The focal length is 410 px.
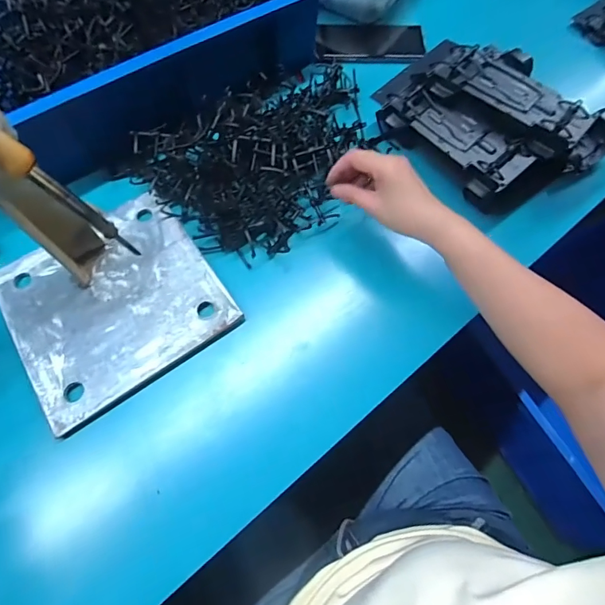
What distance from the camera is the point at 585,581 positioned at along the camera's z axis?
20.9 cm

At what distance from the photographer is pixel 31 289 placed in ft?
1.408

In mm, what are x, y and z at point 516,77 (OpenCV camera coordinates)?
(234, -249, 431)

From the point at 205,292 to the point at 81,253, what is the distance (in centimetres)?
14.4

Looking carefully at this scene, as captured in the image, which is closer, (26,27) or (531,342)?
(531,342)

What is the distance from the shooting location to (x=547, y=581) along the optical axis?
0.713 feet

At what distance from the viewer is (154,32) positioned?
0.486 meters

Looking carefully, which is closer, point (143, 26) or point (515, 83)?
point (515, 83)

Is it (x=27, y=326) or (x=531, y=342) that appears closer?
(x=531, y=342)

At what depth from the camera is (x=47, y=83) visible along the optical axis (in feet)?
1.462

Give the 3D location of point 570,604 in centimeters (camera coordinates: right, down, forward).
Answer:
(12.6, 14.0, 20.6)

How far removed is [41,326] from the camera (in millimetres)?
415

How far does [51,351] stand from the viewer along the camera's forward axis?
40.5 centimetres

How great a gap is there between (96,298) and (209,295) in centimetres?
11.5

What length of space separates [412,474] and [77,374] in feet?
1.312

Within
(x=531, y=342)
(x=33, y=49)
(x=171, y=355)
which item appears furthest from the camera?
(x=33, y=49)

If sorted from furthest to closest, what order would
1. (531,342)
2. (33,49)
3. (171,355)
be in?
(33,49) > (171,355) > (531,342)

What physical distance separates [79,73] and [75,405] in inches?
14.85

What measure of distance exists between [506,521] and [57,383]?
51.3cm

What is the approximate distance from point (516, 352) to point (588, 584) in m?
0.191

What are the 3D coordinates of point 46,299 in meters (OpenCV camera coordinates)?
(-0.263, -0.007, 0.427)

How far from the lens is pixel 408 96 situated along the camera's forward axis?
455mm

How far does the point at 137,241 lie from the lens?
1.487 feet
